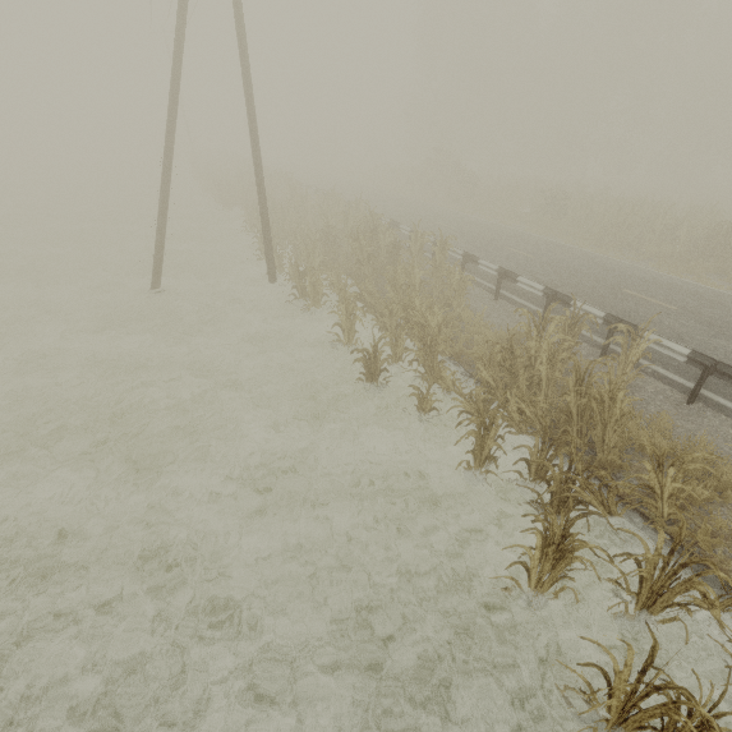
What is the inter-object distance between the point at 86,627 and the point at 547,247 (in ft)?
63.8

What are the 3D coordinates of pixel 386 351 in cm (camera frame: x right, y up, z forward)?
(57, 36, 1131)

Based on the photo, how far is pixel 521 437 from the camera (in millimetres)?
7446

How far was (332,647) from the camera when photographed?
4713 millimetres

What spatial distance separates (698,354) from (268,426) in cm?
861

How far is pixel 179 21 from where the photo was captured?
35.6 feet

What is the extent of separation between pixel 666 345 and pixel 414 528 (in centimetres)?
653

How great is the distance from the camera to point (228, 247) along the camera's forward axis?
20.2 meters

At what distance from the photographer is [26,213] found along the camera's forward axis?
27.0 m

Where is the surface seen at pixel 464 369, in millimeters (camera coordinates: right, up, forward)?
(2277, -114, 9427)

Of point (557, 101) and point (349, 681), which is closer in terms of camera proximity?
point (349, 681)

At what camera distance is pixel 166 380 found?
9.87 metres

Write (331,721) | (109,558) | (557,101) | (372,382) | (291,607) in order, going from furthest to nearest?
(557,101)
(372,382)
(109,558)
(291,607)
(331,721)

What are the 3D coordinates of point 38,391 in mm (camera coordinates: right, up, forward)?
(-7311, -599, 9251)

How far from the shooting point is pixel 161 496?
22.0 ft

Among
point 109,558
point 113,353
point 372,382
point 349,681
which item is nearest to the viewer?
point 349,681

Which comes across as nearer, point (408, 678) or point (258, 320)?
point (408, 678)

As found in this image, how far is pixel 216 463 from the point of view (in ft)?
24.3

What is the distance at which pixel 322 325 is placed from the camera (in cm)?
1272

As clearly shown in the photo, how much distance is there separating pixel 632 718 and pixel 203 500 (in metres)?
6.04

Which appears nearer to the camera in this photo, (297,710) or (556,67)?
(297,710)
